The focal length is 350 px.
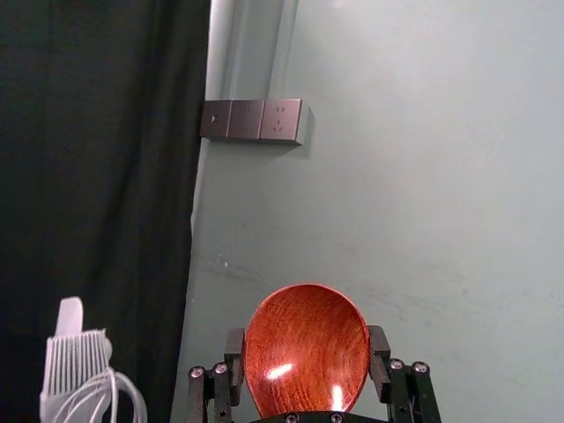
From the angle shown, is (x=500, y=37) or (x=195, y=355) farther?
(x=195, y=355)

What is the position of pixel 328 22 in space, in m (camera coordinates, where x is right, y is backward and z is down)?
(0.096, -0.711, -0.392)

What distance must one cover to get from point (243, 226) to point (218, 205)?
90 mm

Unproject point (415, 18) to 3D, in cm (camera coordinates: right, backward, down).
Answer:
(24.3, -62.5, -35.4)

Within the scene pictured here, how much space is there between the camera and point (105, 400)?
206 mm

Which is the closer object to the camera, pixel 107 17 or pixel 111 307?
pixel 107 17

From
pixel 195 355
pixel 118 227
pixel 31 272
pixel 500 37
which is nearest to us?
pixel 500 37

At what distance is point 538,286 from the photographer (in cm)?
52.5

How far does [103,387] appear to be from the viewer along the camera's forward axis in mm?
184

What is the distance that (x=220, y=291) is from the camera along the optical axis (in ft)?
2.705

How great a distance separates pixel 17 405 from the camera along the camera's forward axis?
0.534 metres

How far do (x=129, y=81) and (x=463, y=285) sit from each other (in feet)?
2.509

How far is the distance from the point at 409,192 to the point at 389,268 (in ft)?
0.467

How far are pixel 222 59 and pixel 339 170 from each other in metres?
0.405

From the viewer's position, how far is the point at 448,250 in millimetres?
589

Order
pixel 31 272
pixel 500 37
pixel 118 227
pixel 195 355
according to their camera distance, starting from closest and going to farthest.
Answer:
pixel 500 37, pixel 31 272, pixel 118 227, pixel 195 355

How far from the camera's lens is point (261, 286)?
0.769 meters

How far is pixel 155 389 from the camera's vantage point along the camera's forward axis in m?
0.837

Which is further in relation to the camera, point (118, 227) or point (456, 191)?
point (118, 227)

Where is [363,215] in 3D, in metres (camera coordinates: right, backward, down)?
(0.156, -0.663, 0.006)

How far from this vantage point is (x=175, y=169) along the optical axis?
0.826 metres

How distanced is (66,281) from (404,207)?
2.304 feet

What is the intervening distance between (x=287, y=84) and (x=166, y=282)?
0.539 meters
